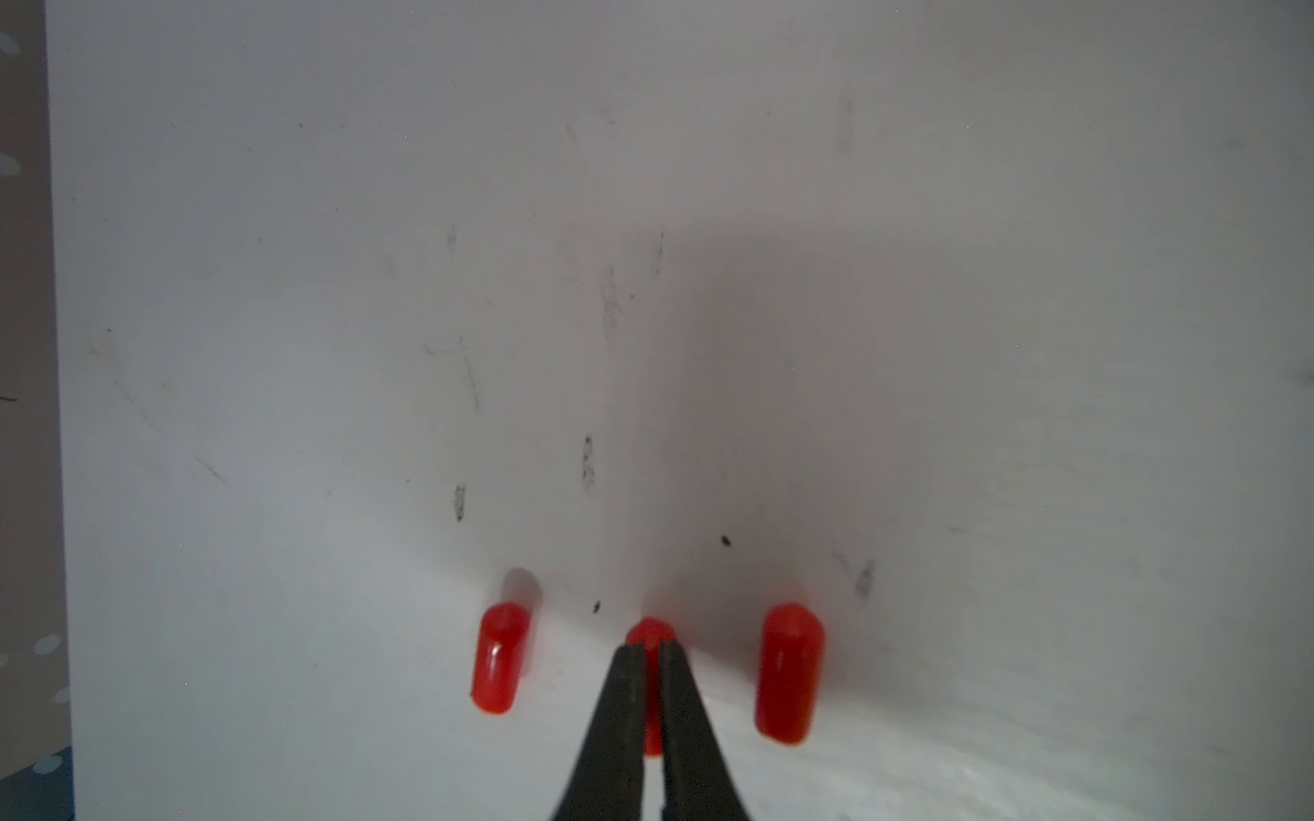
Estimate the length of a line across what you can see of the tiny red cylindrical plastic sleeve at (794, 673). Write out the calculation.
True size ≈ 1.1 cm
Edge pixels: (759, 670), (820, 676)
Size in pixels = √((820 − 759)² + (676 − 670)²) = 61 px
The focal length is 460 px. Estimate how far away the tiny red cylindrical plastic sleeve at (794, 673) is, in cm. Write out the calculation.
Depth = focal length × true size / size in pixels = 460 × 1.1 / 61 = 8.3 cm
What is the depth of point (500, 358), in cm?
11.7
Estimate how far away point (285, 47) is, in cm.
13.8
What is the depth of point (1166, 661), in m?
0.08
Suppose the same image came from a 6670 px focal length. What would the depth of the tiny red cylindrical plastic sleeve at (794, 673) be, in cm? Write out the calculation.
Depth = focal length × true size / size in pixels = 6670 × 1.1 / 61 = 120.3 cm
